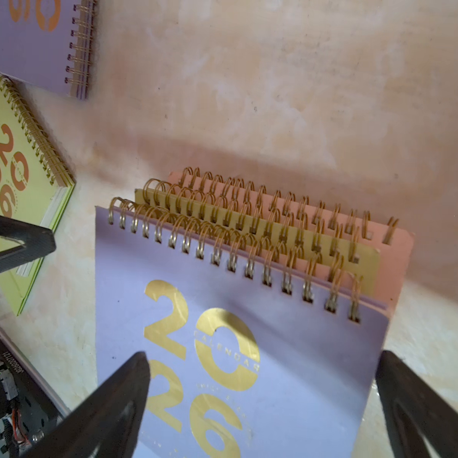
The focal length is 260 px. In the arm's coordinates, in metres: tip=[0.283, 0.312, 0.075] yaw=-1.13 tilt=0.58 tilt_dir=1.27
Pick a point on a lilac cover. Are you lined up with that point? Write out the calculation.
Lilac cover: pixel (300, 409)
Where the gripper would land: (273, 352)
Offset right in the image ~ 0.011 m
Offset up in the image ~ -0.021 m
Image right, in the arm's axes = (cos(yaw), sin(yaw)) = (cos(-1.13), sin(-1.13)) = (0.427, -0.904)
Image up, in the arm's axes = (-sin(yaw), cos(yaw)) = (0.904, 0.427)
Move = offset right * image right + offset up * image up = 0.011 * (0.427, -0.904) + (-0.021) * (0.904, 0.427) = (-0.014, -0.019) m
Goal = tip + move = (0.283, 0.312) + (-0.014, -0.019) = (0.269, 0.293) m
Length of the move = sqrt((-0.014)**2 + (-0.019)**2) = 0.024 m
Lined up (within 0.02 m)? 0.024 >= 0.02, so no
